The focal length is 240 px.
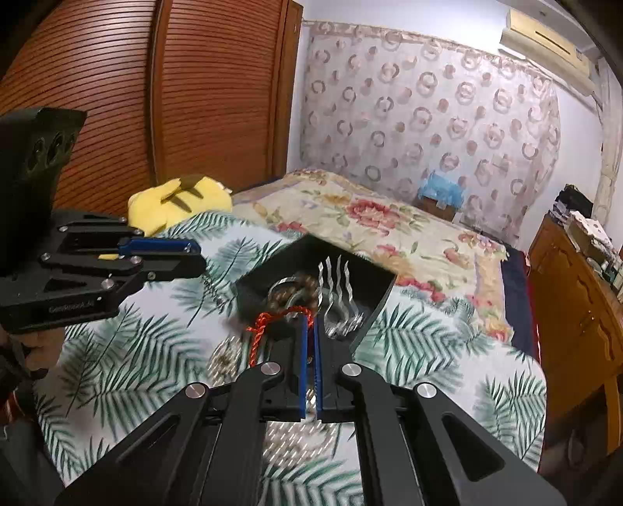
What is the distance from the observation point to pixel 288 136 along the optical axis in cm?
209.0

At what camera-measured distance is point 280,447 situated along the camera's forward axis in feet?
0.509

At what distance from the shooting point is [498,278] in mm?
838

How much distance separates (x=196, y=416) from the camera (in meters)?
0.053

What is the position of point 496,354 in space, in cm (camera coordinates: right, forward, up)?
(24.9, 23.1, -12.3)

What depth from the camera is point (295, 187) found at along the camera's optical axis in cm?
121.0

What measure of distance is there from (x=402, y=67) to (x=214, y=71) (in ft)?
4.949

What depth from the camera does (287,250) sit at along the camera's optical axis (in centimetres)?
28.4

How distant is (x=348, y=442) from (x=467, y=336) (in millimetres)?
203

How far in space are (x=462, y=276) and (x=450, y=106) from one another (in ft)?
4.789

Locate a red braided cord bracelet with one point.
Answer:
(260, 331)

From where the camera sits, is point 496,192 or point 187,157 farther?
point 496,192

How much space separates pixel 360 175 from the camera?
2.043 metres

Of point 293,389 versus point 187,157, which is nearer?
point 293,389

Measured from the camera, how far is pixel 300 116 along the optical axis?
1.999 metres

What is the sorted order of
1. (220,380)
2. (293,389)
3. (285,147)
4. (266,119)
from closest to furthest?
(293,389), (220,380), (266,119), (285,147)

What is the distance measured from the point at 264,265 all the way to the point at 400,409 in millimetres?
215

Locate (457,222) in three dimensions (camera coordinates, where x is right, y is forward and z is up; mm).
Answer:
(1248, 1745, 343)
